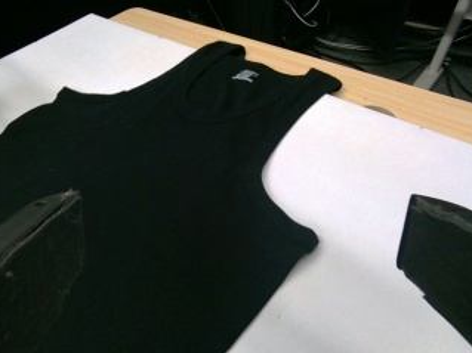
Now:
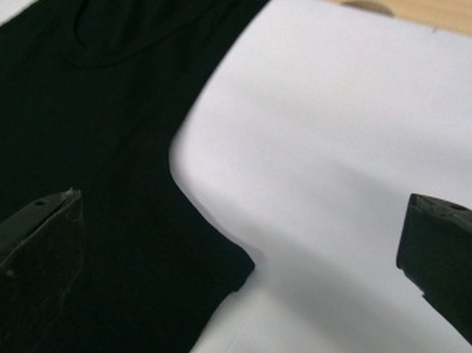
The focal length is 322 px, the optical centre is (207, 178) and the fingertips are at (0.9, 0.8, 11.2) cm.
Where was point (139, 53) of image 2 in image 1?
[235, 118]
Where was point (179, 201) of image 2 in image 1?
[269, 202]
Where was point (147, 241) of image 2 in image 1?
[248, 223]
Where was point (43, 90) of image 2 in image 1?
[167, 132]
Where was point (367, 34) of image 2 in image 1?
[381, 125]
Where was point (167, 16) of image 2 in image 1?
[253, 99]
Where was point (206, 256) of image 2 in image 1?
[288, 233]
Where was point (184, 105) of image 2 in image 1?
[269, 150]
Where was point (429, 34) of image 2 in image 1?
[418, 129]
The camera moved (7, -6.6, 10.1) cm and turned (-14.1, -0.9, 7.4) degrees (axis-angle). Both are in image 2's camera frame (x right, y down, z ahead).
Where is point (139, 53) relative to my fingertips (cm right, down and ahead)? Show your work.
Match in image 1: (235, 118)
Lens distortion: small
Corrected for the turn = (235, 118) rotated by (14.1, 0.9, -7.4) degrees = (229, 26)
Disparity in x = 229 - 139 = 90 px
Pixels from centre = 229 - 207 = 22 px
Depth = (focal length * move right - pixels from centre * move ahead) / disparity = (322 * 7 - 22 * 10.1) / 90 = (2254 - 222.2) / 90 = 2031.8 / 90 = 22.6 cm
Right of the camera = (x - centre x) * depth / focal length = (139 - 207) * 22.6 / 322 = -4.8 cm
Down from the camera = (y - centre y) * depth / focal length = (53 - 178) * 22.6 / 322 = -8.8 cm
From the fingertips = (right, down, depth) - fingertips = (-4.8, -8.8, 22.6) - (0.9, 0.8, 11.2) = (-5.7, -9.6, 11.4) cm
Between the fingers? no
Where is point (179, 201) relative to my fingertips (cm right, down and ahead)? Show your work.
Match in image 1: (269, 202)
Lens distortion: small
Corrected for the turn = (269, 202) rotated by (14.1, 0.9, -7.4) degrees = (273, 114)
Disparity in x = 273 - 179 = 94 px
Pixels from centre = 273 - 207 = 66 px
Depth = (focal length * move right - pixels from centre * move ahead) / disparity = (322 * 7 - 66 * 10.1) / 94 = (2254 - 666.6) / 94 = 1587.4 / 94 = 16.9 cm
Right of the camera = (x - centre x) * depth / focal length = (179 - 207) * 16.9 / 322 = -1.5 cm
Down from the camera = (y - centre y) * depth / focal length = (201 - 178) * 16.9 / 322 = 1.2 cm
From the fingertips = (right, down, depth) - fingertips = (-1.5, 1.2, 16.9) - (0.9, 0.8, 11.2) = (-2.4, 0.4, 5.7) cm
Between the fingers? no
